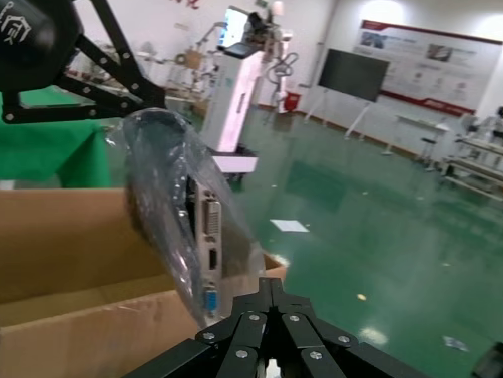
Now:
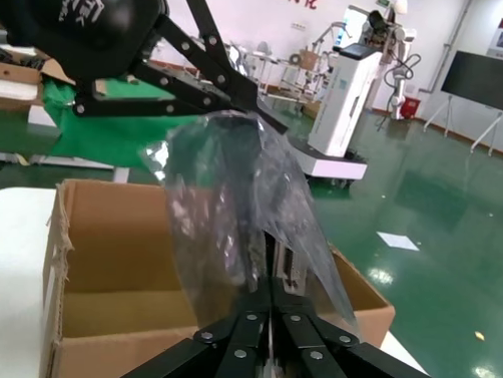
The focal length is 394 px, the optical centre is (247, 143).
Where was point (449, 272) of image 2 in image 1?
[334, 246]
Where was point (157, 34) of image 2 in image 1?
[77, 51]
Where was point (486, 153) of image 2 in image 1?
[357, 140]
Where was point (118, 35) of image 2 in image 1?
[44, 53]
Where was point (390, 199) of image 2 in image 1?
[280, 188]
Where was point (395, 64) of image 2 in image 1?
[275, 62]
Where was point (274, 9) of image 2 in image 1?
[156, 8]
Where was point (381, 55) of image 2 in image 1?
[262, 54]
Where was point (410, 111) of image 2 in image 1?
[292, 105]
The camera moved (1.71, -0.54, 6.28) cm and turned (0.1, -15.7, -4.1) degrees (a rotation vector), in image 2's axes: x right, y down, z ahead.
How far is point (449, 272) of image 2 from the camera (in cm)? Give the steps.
Same point in image 1: (334, 246)
Lens distortion: small
Corrected for the turn = (334, 246) rotated by (-0.1, 15.7, 4.1) degrees = (449, 268)
Shift in y = 268 - 272 = -4 px, too small to triangulate
Depth by eye: about 253.3 cm
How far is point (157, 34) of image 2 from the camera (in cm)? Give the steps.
Same point in image 1: (77, 51)
Lens distortion: small
Corrected for the turn = (77, 51) rotated by (-0.1, 15.7, 4.1) degrees = (200, 51)
Shift in x = 200 - 157 = 43 px
Pixels from centre = 200 - 247 = -47 px
Depth = (focal length * move right - pixels from centre * move ahead) / shift = (394 * 1.71 - (-47) * 6.28) / 43 = (673.74 - (-295.16)) / 43 = 968.9 / 43 = 22.5 cm
